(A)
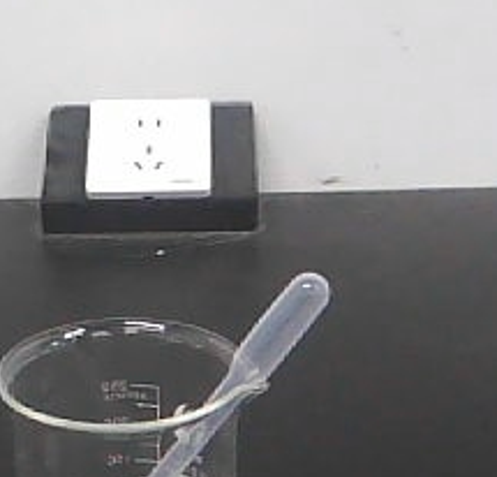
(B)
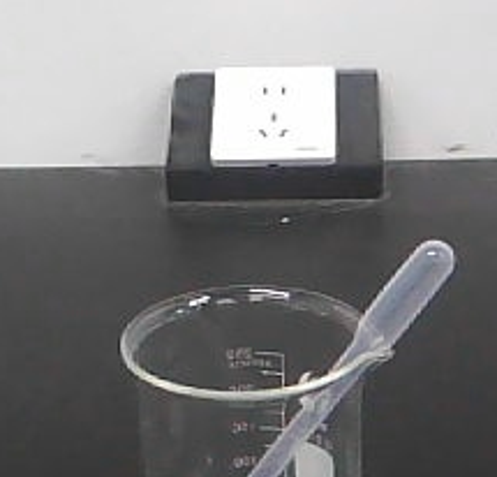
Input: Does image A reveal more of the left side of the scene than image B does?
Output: no
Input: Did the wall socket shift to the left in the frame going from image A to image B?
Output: no
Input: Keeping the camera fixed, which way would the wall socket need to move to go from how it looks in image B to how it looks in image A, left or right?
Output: left
